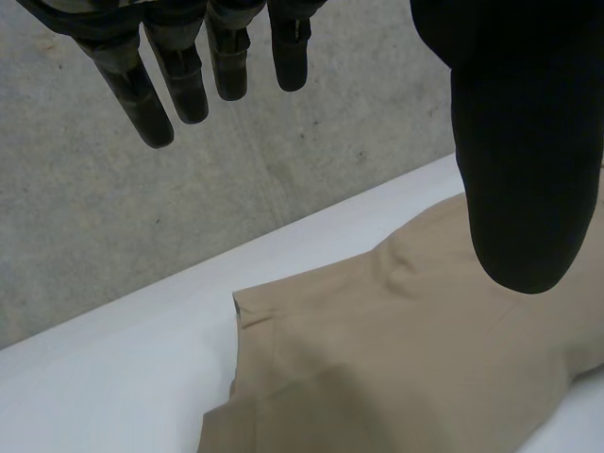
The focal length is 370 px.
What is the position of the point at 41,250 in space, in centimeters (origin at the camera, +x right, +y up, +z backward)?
(-42.3, -3.4, -59.3)

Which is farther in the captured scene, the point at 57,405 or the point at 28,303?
the point at 28,303

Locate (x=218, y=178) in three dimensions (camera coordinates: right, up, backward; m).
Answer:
(-0.155, 0.093, -0.680)

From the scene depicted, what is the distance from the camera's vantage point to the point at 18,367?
1.710ft

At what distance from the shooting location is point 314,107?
727 millimetres

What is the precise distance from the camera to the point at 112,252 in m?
0.63

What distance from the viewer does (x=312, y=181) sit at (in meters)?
0.75

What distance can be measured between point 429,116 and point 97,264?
0.74 m

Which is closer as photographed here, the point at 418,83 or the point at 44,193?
the point at 44,193

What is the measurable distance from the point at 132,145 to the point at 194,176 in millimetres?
112

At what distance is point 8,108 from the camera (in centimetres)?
55.0

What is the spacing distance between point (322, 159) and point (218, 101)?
228 mm

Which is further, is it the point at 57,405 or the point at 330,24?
the point at 330,24

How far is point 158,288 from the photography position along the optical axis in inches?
24.98

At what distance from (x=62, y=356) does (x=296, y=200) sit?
46.1 centimetres

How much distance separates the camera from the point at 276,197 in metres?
0.73

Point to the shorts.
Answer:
[406,358]

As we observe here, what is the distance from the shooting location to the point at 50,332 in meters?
0.60
